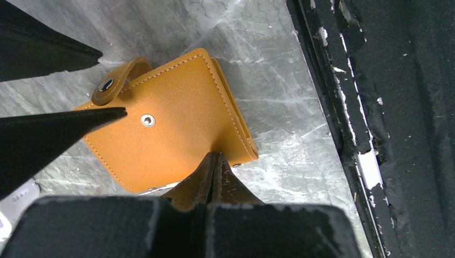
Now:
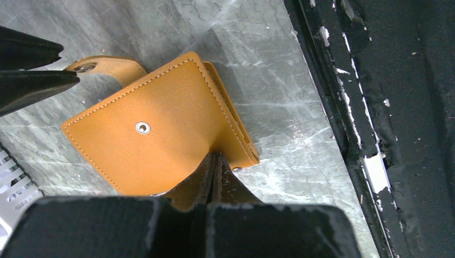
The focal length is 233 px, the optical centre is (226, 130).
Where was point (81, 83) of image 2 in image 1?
[87, 75]
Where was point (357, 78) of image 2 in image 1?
[352, 77]
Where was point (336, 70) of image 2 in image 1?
[333, 68]
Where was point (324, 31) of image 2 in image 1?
[323, 31]
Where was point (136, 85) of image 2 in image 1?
[145, 77]
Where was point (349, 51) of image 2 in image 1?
[346, 51]
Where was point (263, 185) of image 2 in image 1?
[261, 180]
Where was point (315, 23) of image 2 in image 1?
[315, 24]
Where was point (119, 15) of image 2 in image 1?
[128, 10]
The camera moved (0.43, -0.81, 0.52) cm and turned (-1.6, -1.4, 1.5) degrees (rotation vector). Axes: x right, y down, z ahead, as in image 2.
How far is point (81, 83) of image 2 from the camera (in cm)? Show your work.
In image 1: (87, 75)
Lens distortion: small
Without the rotation = (87, 75) rotated by (1.6, 1.4, -1.5) degrees = (92, 72)
Parallax in x = 92 - 81 = 11 px
Pixels from centre = 92 - 226 = -134 px
Depth = (focal length · move right - pixels from centre · move ahead) / parallax = (233 · 0.43 - (-134) · 0.52) / 11 = (100.19 - (-69.68)) / 11 = 169.87 / 11 = 15.4 cm
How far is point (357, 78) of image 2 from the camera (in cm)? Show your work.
In image 1: (352, 77)
Lens distortion: small
Without the rotation = (352, 77) rotated by (1.6, 1.4, -1.5) degrees = (359, 66)
Parallax in y = 66 - 78 = -12 px
Pixels from centre = 66 - 130 = -64 px
Depth = (focal length · move down - pixels from centre · move ahead) / parallax = (233 · (-0.81) - (-64) · 0.52) / (-12) = (-188.73 - (-33.28)) / (-12) = -155.45 / (-12) = 13.0 cm
